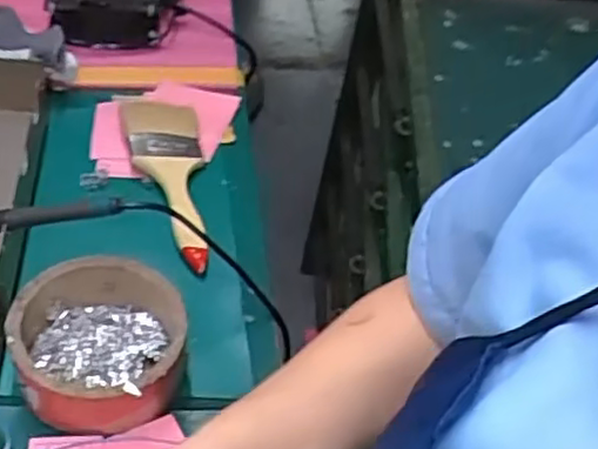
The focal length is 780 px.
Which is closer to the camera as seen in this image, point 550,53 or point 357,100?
point 550,53

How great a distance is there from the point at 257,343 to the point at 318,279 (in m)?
0.972

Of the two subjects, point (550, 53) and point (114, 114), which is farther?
point (550, 53)

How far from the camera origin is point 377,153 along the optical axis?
49.85 inches

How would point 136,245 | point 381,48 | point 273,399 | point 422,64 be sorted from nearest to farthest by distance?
1. point 273,399
2. point 136,245
3. point 422,64
4. point 381,48

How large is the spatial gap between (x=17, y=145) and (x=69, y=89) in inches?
4.53

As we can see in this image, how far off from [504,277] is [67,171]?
0.486 metres

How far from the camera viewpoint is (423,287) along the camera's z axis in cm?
40.7

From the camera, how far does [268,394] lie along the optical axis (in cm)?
36.9

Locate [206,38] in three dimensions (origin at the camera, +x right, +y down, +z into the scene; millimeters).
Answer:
(-104, -205, 873)

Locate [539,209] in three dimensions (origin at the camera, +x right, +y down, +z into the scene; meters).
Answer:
(0.079, -0.004, 0.283)

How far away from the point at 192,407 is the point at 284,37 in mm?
1936

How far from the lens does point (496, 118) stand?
0.966m

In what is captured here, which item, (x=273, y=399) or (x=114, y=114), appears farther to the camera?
(x=114, y=114)

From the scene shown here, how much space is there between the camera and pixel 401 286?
0.438m

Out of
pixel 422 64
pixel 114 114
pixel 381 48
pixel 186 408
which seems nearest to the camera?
pixel 186 408

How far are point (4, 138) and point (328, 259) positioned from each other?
2.887ft

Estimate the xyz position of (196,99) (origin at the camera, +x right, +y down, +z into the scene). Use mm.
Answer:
(-103, -125, 786)

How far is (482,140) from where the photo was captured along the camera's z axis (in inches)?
35.53

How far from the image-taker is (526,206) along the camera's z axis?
28.6 centimetres

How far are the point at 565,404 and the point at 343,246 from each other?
3.858 feet

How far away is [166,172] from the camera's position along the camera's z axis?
703 millimetres

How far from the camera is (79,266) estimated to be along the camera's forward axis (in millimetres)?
554
